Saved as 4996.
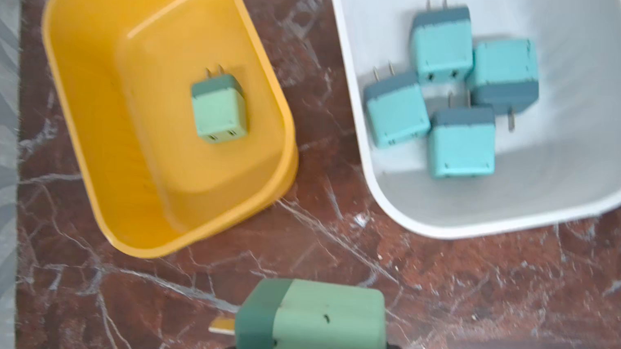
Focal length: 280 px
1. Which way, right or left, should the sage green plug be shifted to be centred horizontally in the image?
Right
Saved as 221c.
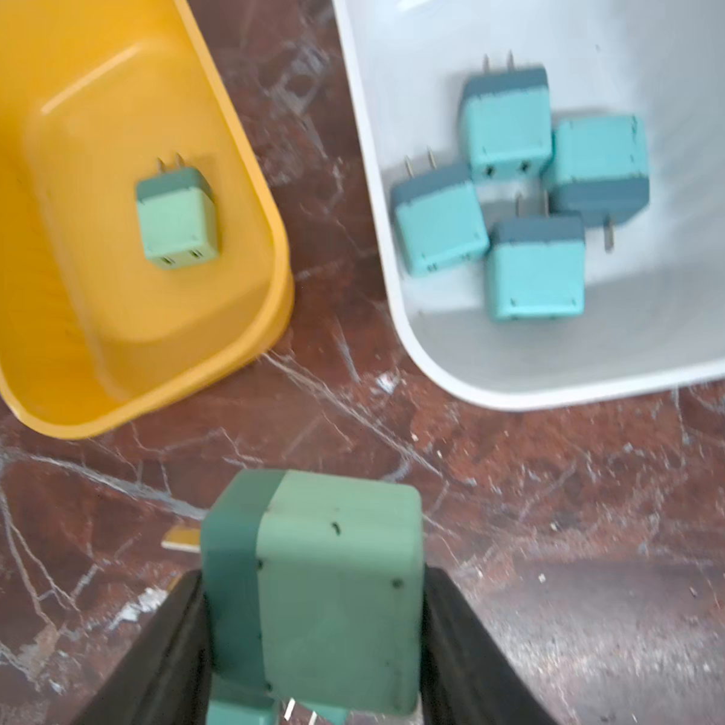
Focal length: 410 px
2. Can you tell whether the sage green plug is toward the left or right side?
Left
